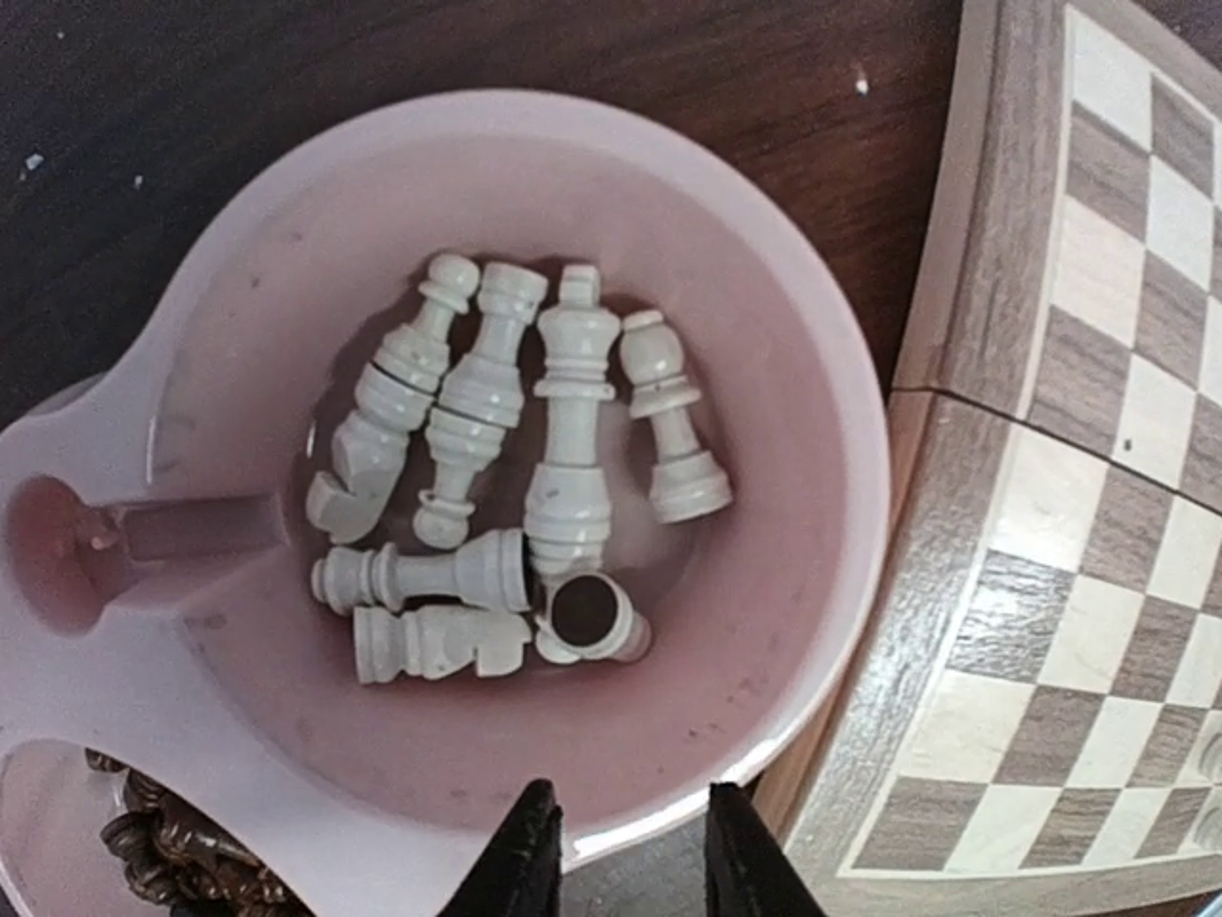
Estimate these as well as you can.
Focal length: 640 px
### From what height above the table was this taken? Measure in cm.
14.8 cm

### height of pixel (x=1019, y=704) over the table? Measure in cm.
2.5 cm

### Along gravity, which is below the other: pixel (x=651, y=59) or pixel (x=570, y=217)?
pixel (x=651, y=59)

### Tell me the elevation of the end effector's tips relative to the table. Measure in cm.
6.2 cm

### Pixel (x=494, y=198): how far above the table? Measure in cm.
3.7 cm

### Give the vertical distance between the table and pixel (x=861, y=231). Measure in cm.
0.0 cm

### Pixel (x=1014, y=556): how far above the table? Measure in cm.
2.5 cm

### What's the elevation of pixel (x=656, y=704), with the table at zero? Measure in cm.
3.0 cm

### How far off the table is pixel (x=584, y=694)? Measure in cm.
1.9 cm

